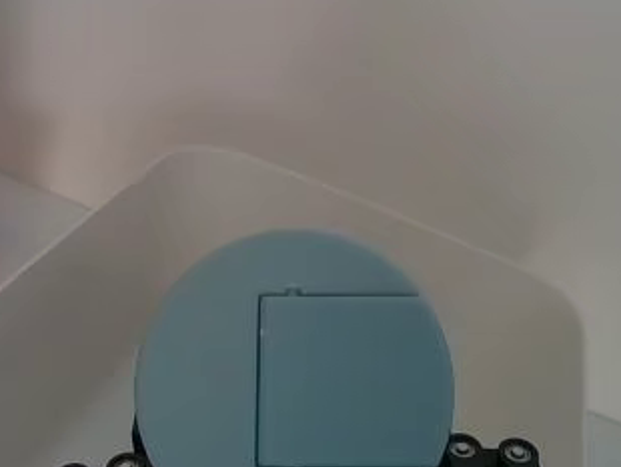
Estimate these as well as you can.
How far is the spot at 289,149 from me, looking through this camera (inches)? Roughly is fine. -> 17 inches
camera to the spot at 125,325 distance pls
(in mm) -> 381 millimeters
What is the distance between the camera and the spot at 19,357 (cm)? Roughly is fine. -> 29 centimeters
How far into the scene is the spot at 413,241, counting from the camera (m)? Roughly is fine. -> 0.36 meters
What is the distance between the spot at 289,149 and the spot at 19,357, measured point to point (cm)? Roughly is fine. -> 20 centimeters
